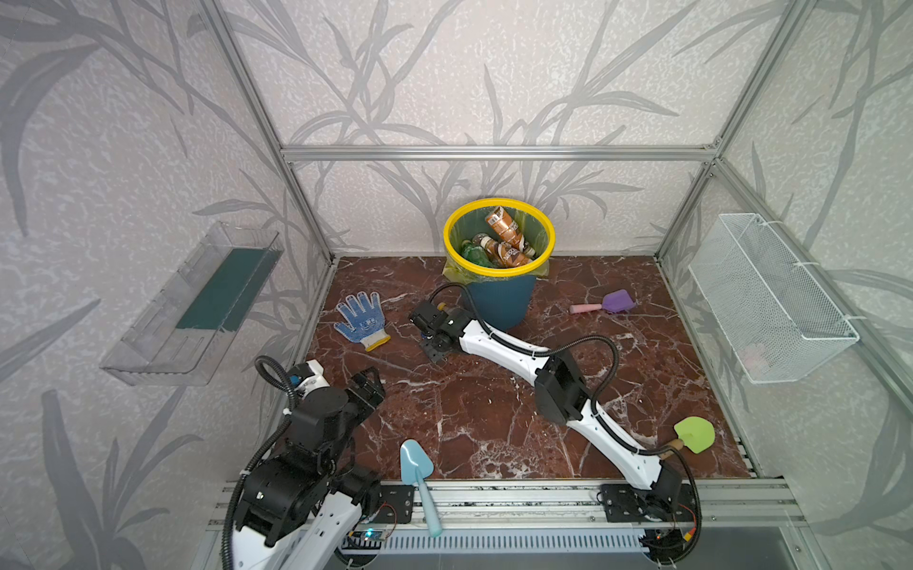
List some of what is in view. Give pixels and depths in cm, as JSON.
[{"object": "purple pink toy scoop", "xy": [616, 301], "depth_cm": 110.2}, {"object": "blue dotted work glove", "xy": [367, 326], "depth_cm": 104.5}]
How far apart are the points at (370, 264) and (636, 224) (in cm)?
93.5
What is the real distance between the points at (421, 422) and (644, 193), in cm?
94.8
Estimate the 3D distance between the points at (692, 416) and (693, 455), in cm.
9.6
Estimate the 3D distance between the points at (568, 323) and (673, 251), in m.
0.500
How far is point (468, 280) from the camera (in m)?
0.831
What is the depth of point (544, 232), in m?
0.902
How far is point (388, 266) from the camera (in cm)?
121.6
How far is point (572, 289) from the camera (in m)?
1.153
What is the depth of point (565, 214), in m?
1.169
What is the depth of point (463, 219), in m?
0.949
